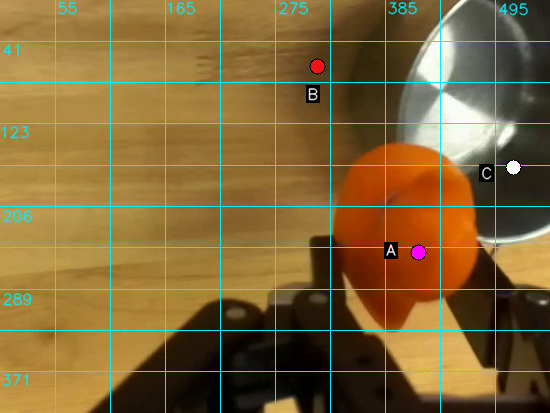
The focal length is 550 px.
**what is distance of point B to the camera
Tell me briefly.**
24.1 cm, roughly.

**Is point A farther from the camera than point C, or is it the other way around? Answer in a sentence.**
Point C sits farther back.

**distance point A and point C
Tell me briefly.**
Roughly 12.8 cm.

